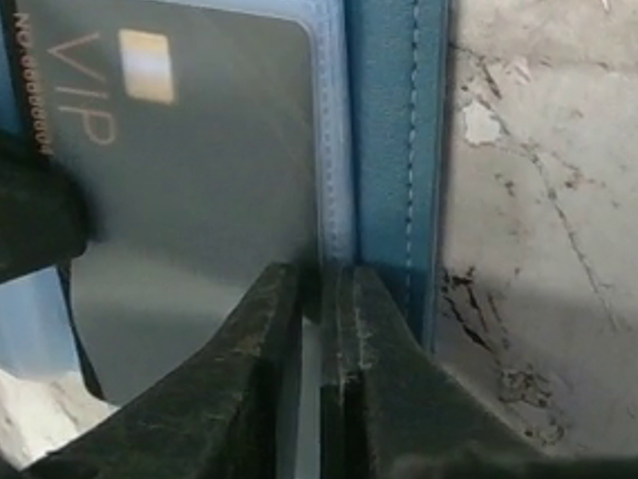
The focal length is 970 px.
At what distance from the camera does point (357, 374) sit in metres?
0.10

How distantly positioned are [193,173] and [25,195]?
1.09 inches

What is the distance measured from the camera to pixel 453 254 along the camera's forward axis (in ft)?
0.47

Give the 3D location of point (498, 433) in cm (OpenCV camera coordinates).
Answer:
(1.6, 1.7, 8.5)

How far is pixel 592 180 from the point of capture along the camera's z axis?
0.12 meters

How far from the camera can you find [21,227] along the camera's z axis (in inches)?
6.44

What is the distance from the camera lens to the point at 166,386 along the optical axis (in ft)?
0.32

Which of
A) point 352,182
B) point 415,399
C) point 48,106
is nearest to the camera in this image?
point 415,399

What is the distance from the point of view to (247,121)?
15.0 centimetres

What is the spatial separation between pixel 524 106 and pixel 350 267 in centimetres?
3.6

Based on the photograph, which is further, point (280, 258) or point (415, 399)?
point (280, 258)

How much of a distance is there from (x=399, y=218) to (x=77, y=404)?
113 millimetres

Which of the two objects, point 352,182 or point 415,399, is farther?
point 352,182

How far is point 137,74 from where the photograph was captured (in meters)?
0.16

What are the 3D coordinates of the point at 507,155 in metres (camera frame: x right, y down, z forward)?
(0.026, -0.011, 0.130)

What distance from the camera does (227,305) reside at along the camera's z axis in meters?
0.17

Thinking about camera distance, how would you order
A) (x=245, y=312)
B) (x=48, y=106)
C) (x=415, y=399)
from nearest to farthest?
1. (x=415, y=399)
2. (x=245, y=312)
3. (x=48, y=106)

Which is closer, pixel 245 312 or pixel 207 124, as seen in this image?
pixel 245 312

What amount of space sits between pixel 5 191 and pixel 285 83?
0.05 m

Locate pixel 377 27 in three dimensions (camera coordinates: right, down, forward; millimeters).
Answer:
(8, -29, 133)

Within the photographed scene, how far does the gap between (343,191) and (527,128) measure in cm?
3.1

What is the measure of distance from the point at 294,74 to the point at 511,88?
3.3 cm

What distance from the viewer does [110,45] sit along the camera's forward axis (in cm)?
15.7
